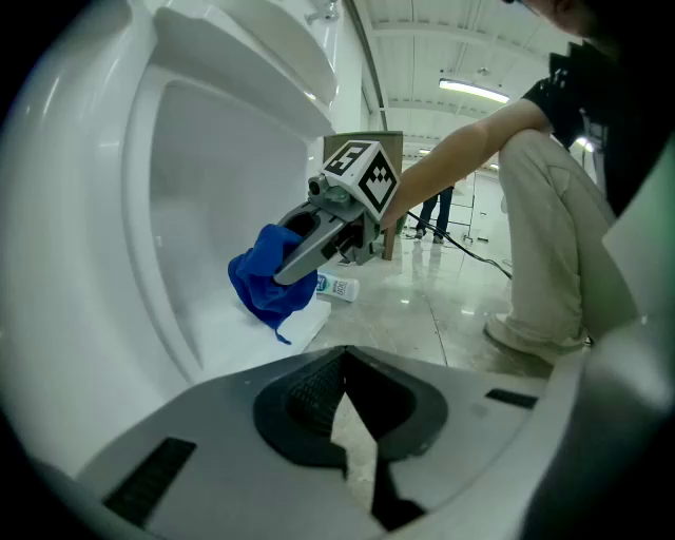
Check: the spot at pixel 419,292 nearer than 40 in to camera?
yes

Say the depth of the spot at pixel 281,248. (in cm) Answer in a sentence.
Seen from the camera, the spot at pixel 281,248 lies at a depth of 15.7 cm.

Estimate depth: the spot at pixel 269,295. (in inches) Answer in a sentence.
The spot at pixel 269,295 sits 6.7 in from the camera.

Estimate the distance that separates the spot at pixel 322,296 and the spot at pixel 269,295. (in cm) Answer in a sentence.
The spot at pixel 322,296 and the spot at pixel 269,295 are 30.6 cm apart.

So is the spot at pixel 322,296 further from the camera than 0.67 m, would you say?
no

